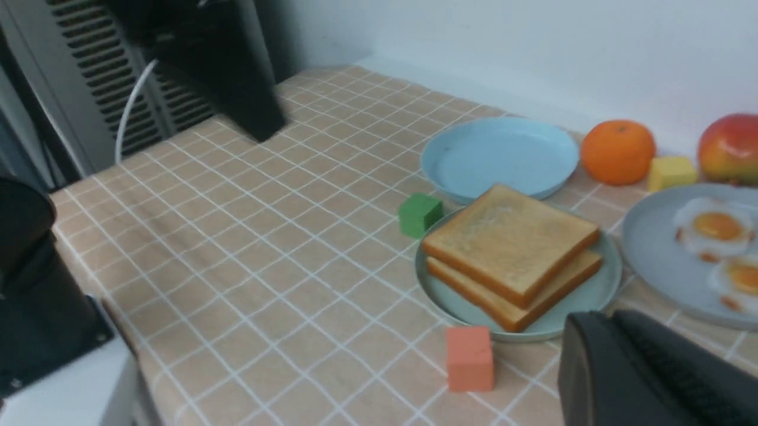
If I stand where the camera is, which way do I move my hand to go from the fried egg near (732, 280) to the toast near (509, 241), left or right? Left
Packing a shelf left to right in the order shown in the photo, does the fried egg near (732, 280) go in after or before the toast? After
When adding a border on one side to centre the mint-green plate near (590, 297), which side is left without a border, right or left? Left
